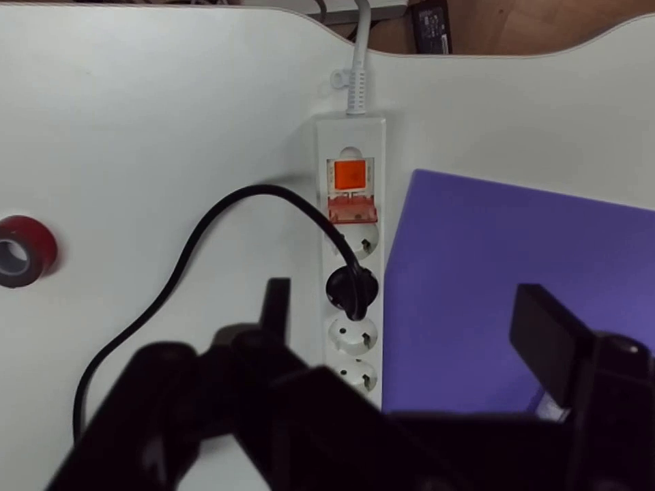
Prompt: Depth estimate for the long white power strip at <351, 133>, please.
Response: 34.3 cm

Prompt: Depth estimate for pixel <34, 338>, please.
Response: 43.6 cm

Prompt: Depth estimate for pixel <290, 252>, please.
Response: 41.7 cm

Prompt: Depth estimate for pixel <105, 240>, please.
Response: 40.4 cm

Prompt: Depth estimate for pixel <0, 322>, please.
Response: 42.7 cm

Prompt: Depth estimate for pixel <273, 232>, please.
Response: 41.0 cm

